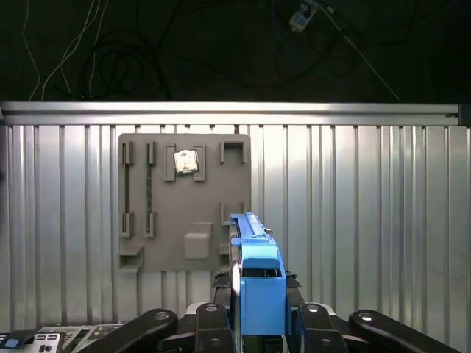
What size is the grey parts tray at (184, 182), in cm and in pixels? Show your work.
True span ~ 21.5 cm
Edges: (184, 134), (184, 269)
Apparent span = 269 - 134 = 135 px
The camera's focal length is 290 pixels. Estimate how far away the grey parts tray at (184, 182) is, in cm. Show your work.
Distance from the camera = focal length * true span / apparent span = 290 * 21.5 / 135 = 46.2 cm
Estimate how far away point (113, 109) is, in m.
0.46
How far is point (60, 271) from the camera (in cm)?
46.0
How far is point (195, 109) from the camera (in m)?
0.47
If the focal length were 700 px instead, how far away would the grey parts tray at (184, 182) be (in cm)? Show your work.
Distance from the camera = focal length * true span / apparent span = 700 * 21.5 / 135 = 111.5 cm
